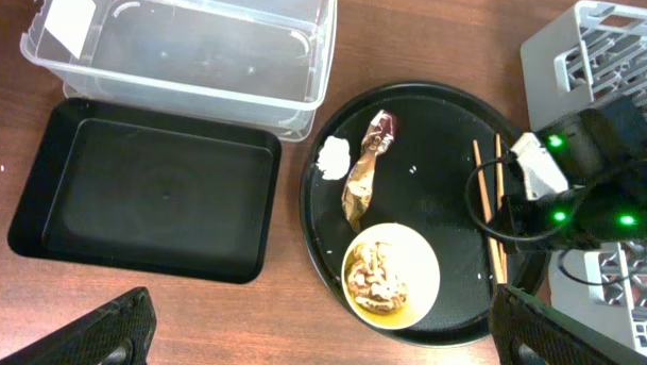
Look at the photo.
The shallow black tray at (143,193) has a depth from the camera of 42.8cm.
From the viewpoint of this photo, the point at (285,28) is 51.7cm away.
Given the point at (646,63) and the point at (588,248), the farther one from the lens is the point at (646,63).
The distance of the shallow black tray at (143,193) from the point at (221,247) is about 11.8cm.
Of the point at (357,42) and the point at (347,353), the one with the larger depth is the point at (357,42).
